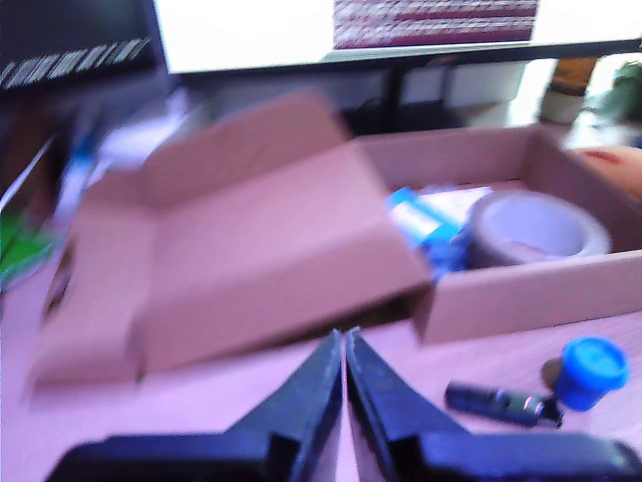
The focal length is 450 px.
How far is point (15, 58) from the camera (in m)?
0.359
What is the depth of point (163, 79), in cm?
50.7
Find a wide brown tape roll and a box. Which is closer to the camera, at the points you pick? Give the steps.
Wide brown tape roll: at (537, 228), depth ≈ 39.5 cm
Box: at (522, 291), depth ≈ 31.0 cm
Comparison: 31.0 < 39.5
Answer: box
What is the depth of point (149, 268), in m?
0.381
